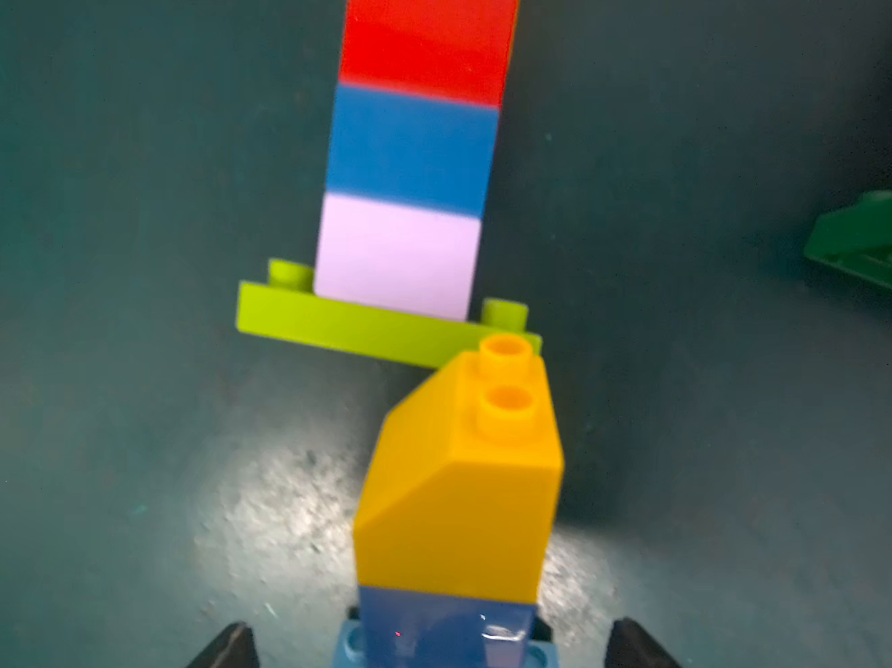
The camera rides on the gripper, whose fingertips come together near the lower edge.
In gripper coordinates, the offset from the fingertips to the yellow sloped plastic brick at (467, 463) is 0.6 cm to the right, 5.0 cm up and 0.8 cm back.
